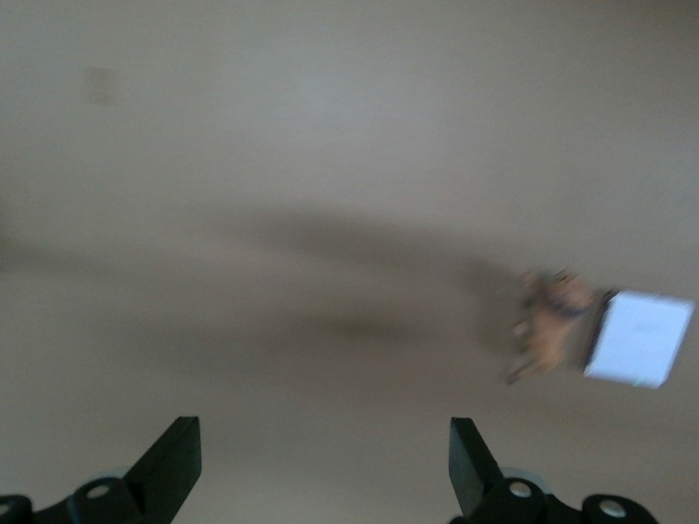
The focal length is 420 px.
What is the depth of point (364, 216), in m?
0.384
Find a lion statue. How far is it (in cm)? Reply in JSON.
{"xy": [551, 323], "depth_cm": 38.5}
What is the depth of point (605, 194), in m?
0.376
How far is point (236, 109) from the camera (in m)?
0.361
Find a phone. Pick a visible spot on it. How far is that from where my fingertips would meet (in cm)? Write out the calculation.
Where the fingertips would meet: at (326, 426), depth: about 16.4 cm
Phone: at (638, 338), depth: about 40.7 cm
Ahead = object depth - fingertip depth = 40.7 - 16.4 = 24.3 cm
Right of the fingertips: about 28.7 cm
Down from the fingertips: about 0.8 cm
Straight-line distance = sqrt(ahead^2 + right^2 + down^2) = sqrt(24.3^2 + 28.7^2 + 0.8^2) = 37.6 cm
